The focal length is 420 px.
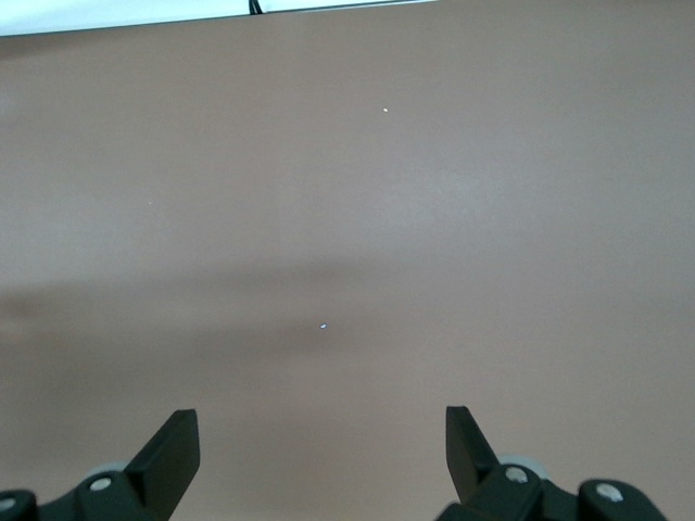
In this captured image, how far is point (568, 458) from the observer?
0.564 m

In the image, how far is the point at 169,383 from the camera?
58.9cm

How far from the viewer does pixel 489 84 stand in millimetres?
526

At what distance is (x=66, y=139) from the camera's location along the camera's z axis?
566 millimetres

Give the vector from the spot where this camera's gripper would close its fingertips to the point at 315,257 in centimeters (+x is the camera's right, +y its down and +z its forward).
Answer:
(-3.5, -6.6, 39.7)

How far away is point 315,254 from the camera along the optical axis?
0.560 meters

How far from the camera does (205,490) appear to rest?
59.9 cm

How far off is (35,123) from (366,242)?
0.479 m

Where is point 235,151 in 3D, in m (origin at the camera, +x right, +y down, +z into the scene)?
(-0.152, -0.146, 0.553)

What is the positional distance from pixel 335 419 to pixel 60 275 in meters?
0.435

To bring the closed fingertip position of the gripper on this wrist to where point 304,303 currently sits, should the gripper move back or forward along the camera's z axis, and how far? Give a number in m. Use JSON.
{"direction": "forward", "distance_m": 0.403}

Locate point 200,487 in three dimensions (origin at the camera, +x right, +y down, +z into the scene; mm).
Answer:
(-216, 325, 600)

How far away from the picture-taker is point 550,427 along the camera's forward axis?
56.2 centimetres

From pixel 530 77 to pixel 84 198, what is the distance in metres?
0.610

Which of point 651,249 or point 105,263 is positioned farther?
point 105,263

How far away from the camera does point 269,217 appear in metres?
0.559

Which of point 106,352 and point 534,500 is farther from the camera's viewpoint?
point 106,352

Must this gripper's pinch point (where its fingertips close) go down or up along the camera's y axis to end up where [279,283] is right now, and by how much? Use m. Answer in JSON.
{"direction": "up", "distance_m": 0.031}

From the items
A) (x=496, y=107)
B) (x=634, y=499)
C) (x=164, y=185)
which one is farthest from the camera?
(x=164, y=185)

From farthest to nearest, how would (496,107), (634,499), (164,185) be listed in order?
(164,185), (496,107), (634,499)

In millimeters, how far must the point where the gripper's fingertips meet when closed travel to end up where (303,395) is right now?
437

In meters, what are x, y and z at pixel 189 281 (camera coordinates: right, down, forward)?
(-0.220, 0.027, 0.574)

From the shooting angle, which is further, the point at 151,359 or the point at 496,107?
the point at 151,359

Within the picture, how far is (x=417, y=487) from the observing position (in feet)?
1.908

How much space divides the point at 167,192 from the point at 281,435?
36.9 cm

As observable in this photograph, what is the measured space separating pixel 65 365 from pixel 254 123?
437 millimetres

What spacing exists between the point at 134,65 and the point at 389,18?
1.114 feet
